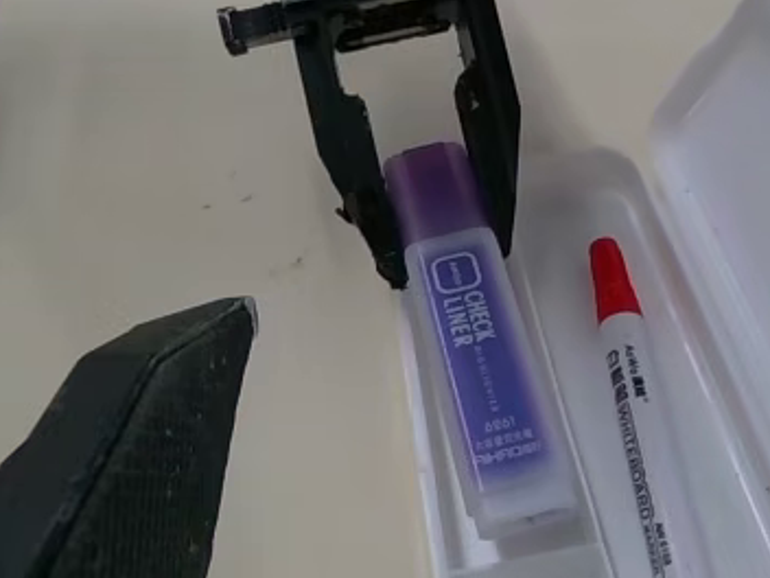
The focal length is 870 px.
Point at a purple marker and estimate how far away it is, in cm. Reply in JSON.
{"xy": [502, 430], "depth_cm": 21.7}
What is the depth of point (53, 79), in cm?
36.5
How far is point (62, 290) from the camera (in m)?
0.28
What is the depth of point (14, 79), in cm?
36.7
